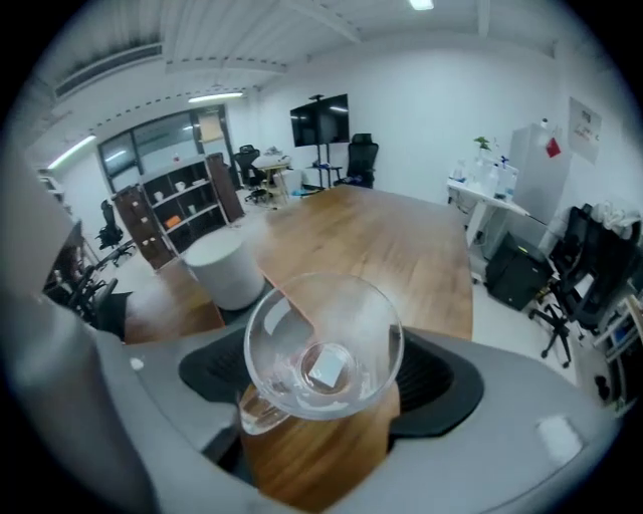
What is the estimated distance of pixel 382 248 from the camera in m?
0.295

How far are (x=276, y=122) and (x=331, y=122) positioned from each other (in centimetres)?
179.5

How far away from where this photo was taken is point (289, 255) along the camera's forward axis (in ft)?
0.977

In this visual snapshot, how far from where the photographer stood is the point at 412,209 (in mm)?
446

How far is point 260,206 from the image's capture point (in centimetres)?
254.7

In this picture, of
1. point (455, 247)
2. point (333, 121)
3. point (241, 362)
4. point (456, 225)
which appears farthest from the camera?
point (333, 121)

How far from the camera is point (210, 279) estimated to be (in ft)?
0.441

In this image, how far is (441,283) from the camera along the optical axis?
8.30 inches

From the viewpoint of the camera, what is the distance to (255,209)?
2.459 meters

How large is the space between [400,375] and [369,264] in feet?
0.685

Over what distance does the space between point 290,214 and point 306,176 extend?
3.040 m

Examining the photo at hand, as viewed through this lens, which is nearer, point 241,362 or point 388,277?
point 241,362

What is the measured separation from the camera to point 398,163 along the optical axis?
1800mm

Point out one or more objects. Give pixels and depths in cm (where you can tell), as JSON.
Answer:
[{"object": "glass cup", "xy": [322, 346]}, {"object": "white mug", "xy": [226, 267], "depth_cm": 13.5}]

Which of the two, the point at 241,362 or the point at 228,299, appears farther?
the point at 228,299

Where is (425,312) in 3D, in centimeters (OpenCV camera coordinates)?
(14.1, 7.9, 17.7)

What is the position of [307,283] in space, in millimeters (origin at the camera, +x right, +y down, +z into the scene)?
(-8, 17, 87)

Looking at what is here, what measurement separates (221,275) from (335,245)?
0.222 metres
